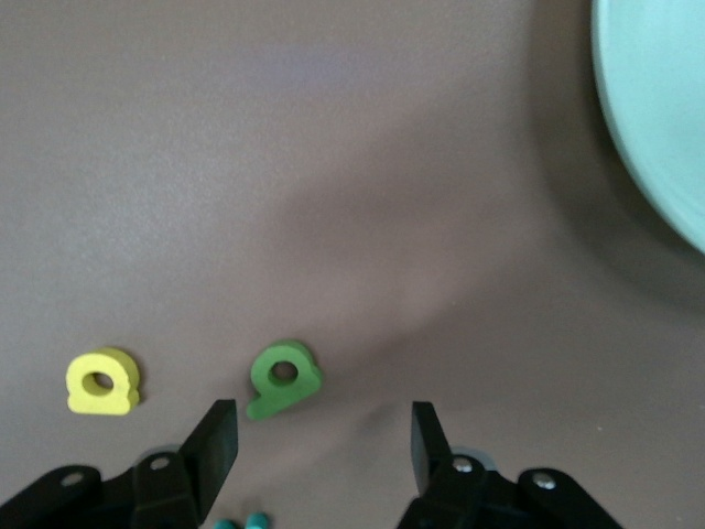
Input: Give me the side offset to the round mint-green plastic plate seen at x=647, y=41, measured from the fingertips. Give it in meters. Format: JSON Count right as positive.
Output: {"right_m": 0.113}
